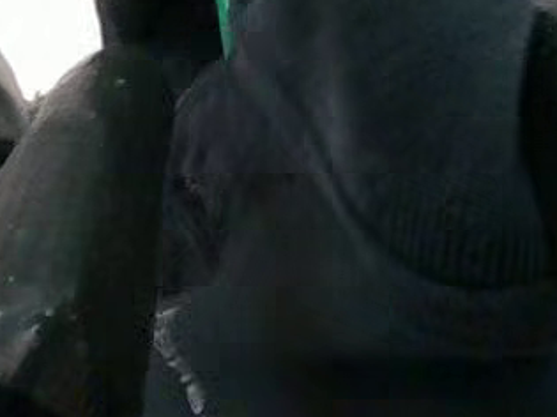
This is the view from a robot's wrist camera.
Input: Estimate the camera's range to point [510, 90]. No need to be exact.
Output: 3 in.
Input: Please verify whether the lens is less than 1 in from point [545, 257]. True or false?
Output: False.
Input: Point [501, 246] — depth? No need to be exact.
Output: 3 in.
